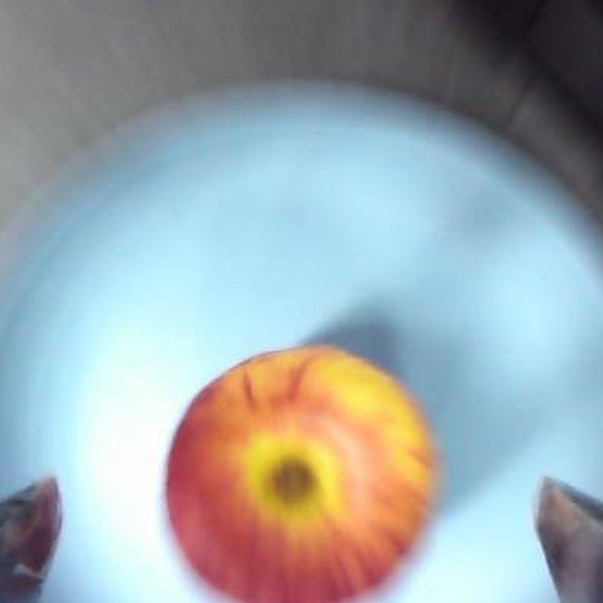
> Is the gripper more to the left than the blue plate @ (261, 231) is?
no
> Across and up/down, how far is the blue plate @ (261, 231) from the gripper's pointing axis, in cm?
Move the gripper 1.3 cm left and 3.4 cm up.
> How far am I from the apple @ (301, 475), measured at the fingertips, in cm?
I estimate 1.7 cm.
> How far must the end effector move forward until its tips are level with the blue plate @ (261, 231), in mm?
97 mm.
